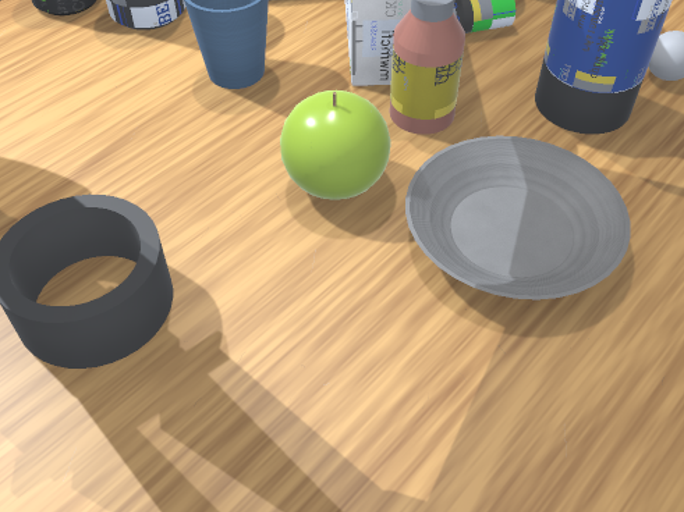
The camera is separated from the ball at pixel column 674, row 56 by 60.0 cm.
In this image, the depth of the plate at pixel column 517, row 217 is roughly 52.7 cm.
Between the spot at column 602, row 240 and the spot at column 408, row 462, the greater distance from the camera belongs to the spot at column 602, row 240.
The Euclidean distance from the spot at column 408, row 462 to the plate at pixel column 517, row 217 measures 19.6 cm.
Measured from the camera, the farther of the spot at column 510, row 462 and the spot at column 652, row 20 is the spot at column 652, row 20.
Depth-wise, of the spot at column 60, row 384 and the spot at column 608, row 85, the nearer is the spot at column 60, row 384.
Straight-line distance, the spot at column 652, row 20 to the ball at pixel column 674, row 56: 10.1 cm.
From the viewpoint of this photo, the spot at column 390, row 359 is 46.0 cm away.
